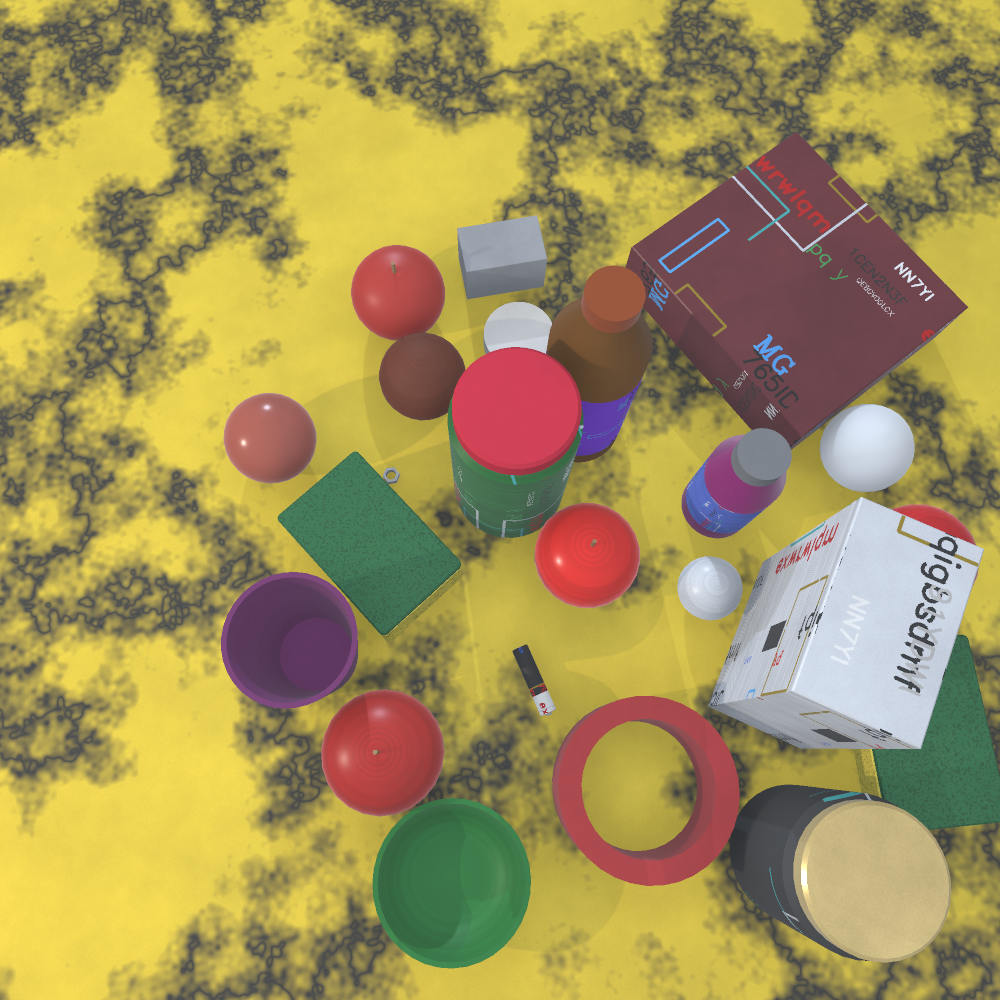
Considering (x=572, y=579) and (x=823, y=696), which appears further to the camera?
(x=572, y=579)

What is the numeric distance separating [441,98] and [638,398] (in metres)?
0.277

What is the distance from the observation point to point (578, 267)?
2.135 ft

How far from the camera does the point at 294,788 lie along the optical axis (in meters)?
0.555

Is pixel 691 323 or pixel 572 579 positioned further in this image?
pixel 691 323

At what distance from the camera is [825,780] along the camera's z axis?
1.843ft

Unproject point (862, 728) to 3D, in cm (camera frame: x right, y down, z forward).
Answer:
(16.9, 10.6, 42.5)

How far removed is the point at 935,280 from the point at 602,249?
222 mm

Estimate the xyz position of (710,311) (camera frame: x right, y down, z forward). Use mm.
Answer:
(136, -122, 590)

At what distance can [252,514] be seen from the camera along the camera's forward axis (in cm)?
59.9

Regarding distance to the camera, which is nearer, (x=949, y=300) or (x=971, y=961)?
(x=971, y=961)

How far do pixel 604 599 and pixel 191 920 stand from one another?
30.7 centimetres

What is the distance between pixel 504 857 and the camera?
0.537 m

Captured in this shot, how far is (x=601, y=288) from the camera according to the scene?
44.4 cm

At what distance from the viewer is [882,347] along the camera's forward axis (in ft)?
1.921

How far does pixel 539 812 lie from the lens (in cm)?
55.4

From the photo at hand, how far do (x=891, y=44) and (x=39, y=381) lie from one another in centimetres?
67.9

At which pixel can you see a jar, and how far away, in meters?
(842, 870), 0.431 meters
